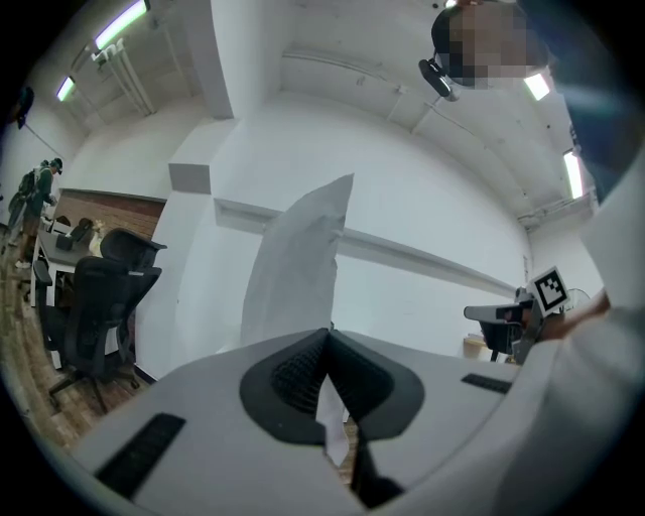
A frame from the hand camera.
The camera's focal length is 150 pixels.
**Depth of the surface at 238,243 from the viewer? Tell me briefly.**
The camera sees the surface at 238,243 at a depth of 1.017 metres.

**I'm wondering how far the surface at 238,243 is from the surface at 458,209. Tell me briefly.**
The surface at 238,243 lies at a distance from the surface at 458,209 of about 2.141 metres.

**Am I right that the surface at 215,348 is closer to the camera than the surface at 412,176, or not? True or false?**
true

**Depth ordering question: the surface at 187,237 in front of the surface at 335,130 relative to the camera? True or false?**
true

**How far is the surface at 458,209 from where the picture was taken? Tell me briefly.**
The z-distance from the camera to the surface at 458,209 is 1.302 metres.

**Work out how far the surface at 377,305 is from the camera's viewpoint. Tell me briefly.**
The distance between the lens and the surface at 377,305 is 1.112 metres.

